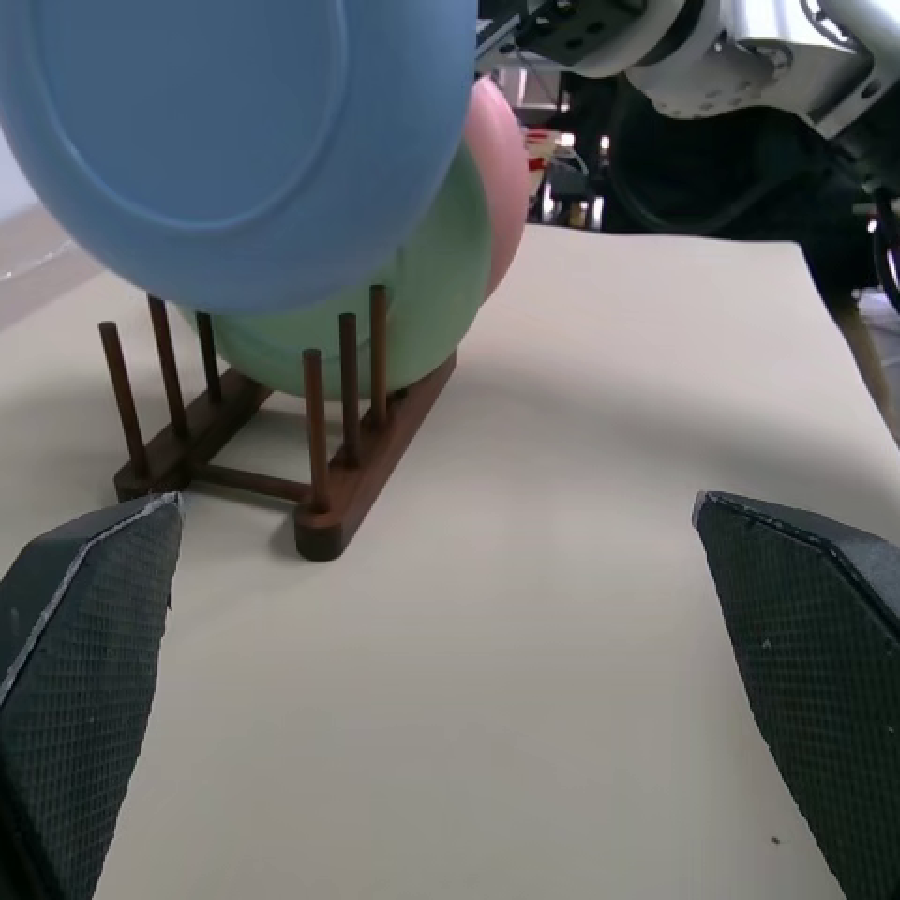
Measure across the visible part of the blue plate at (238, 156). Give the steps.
True size ≈ 14.9 cm
Edges: (15, 156), (452, 156)
Apparent size = 452 - 15 = 437 px
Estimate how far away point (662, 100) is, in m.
0.33
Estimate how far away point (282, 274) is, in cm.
25.2
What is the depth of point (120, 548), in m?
0.08
